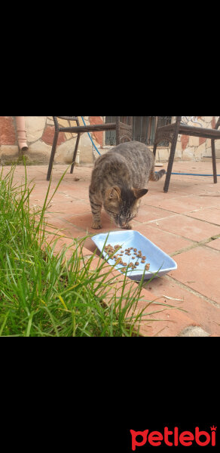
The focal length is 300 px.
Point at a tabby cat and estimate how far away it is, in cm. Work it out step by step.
Location: (121, 183)
Edge pixels: (97, 229), (140, 143)
Size in the image = √((140 − 97)² + (229 − 143)²) = 96 px
True size ≈ 33.0 cm
Depth = focal length × true size ÷ size in the image = 300 × 33.0 ÷ 96 = 103.1 cm
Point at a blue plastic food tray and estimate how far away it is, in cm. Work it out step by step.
Location: (139, 244)
Edge pixels: (95, 235), (173, 269)
Size in the image = √((173 − 95)² + (269 − 235)²) = 85 px
True size ≈ 22.2 cm
Depth = focal length × true size ÷ size in the image = 300 × 22.2 ÷ 85 = 78.4 cm
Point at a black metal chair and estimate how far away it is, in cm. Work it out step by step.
Location: (78, 129)
Edge pixels: (53, 144), (132, 122)
Size in the image = √((132 − 53)² + (144 − 122)²) = 82 px
True size ≈ 45.3 cm
Depth = focal length × true size ÷ size in the image = 300 × 45.3 ÷ 82 = 165.7 cm
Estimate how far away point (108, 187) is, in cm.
99.2
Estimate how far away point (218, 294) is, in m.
0.64
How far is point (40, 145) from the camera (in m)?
2.23
